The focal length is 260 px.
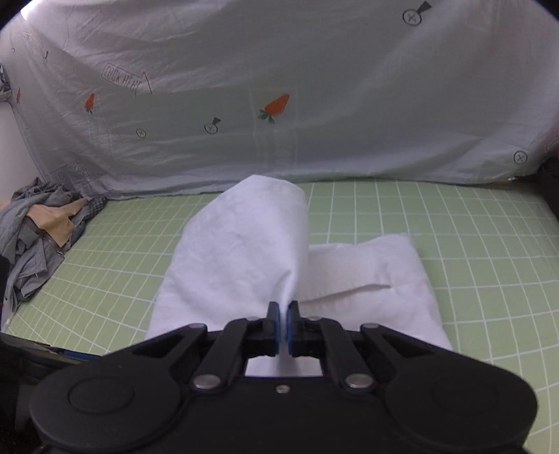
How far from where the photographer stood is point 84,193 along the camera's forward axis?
2.063ft

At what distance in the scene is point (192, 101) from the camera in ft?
1.41

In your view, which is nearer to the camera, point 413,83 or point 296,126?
point 413,83

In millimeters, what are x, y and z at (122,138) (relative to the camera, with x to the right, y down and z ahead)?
(-427, -274, 548)

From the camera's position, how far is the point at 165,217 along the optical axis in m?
0.54

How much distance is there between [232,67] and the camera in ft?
1.20

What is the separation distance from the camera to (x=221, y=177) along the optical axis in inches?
22.27

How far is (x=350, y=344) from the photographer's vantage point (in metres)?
0.07

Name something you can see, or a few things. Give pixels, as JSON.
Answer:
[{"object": "white garment", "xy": [252, 251]}]

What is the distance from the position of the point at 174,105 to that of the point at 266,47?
0.749 ft

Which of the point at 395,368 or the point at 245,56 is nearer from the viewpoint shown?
the point at 395,368

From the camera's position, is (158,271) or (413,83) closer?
(413,83)

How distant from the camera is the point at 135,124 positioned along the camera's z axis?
1.664 feet

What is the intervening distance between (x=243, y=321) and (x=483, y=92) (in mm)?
454

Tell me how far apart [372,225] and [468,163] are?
0.22 meters

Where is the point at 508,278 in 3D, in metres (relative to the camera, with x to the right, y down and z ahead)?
(0.301, 0.048, 0.253)

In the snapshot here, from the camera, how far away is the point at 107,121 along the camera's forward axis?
1.682 feet

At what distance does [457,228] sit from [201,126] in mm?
507
